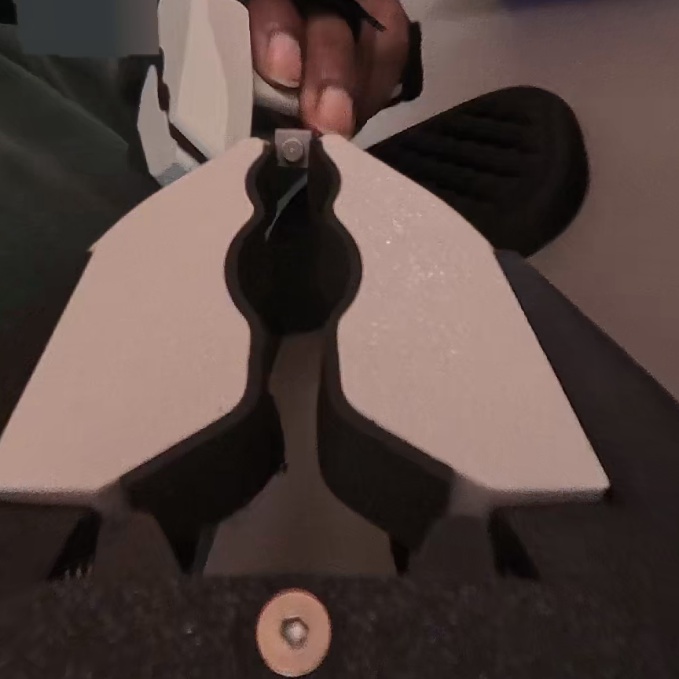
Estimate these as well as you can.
sensor-to-small grey square brick at 291,150 distance (inches): 4.9
more remote of pixel 296,443 and pixel 379,78: pixel 296,443
pixel 170,94 depth (inches): 6.3
distant one of pixel 597,147, pixel 47,81: pixel 47,81
pixel 405,603 distance from viewpoint (inches): 2.3
pixel 247,175 range from camera (inches): 4.2
